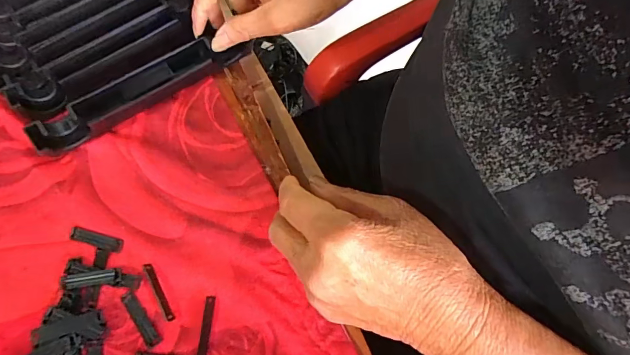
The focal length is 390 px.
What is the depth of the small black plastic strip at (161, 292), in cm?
29.4
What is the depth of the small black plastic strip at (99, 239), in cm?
31.0
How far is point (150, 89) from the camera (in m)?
0.328
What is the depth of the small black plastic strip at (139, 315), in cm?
29.0
